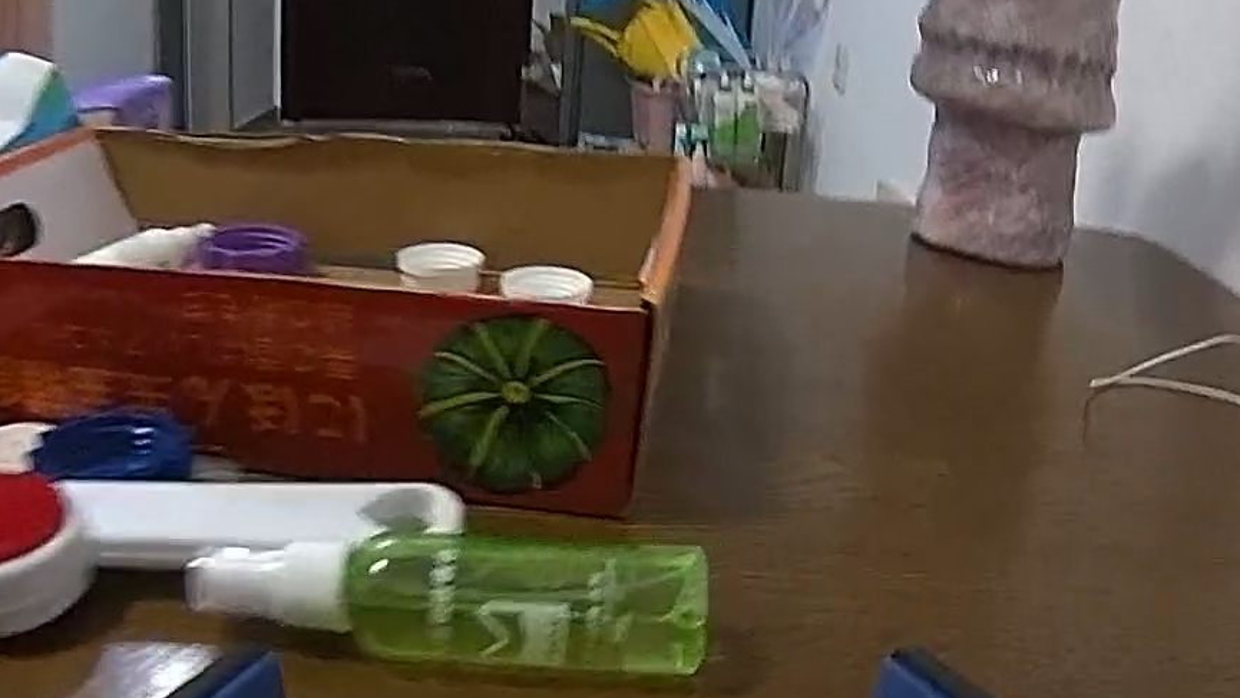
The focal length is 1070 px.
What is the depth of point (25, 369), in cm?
34.2
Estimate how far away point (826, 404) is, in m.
0.430
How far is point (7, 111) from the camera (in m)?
0.540
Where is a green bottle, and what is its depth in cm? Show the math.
Pixel: (410, 595)
Edges: (445, 662), (451, 536)
Size in the image = sqrt((451 - 445)^2 + (662 - 536)^2) = 126 px
True size: about 3.1 cm
Distance from the camera = focal length * true size / size in the image = 1070 * 3.1 / 126 = 26.3 cm
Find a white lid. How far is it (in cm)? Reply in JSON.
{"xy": [291, 582], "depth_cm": 25.5}
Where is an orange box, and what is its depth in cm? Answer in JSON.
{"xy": [339, 369], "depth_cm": 32.4}
